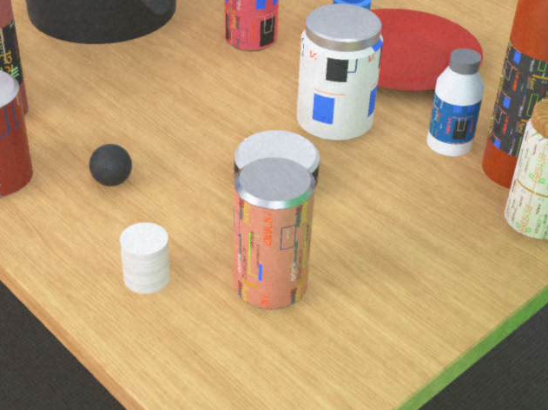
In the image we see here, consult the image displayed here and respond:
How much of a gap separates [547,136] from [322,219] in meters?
0.221

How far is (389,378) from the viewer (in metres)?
0.758

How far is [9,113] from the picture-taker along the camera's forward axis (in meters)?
0.863

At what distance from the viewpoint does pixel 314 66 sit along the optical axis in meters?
0.951

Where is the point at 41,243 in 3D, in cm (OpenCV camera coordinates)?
(-21.8, 3.6, 86.6)

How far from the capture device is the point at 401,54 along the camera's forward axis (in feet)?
3.741

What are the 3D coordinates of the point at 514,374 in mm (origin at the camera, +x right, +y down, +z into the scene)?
(415, 292, 1628)

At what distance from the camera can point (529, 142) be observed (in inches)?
33.07

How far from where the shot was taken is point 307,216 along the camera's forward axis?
75.7cm

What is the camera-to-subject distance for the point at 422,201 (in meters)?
0.932

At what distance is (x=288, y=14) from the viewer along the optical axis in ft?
3.994

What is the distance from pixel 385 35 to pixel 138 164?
0.388 m

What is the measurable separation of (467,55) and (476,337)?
0.300 metres

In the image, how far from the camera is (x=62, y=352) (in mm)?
1626

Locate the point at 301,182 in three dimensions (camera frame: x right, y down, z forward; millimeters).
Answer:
(22, -18, 753)
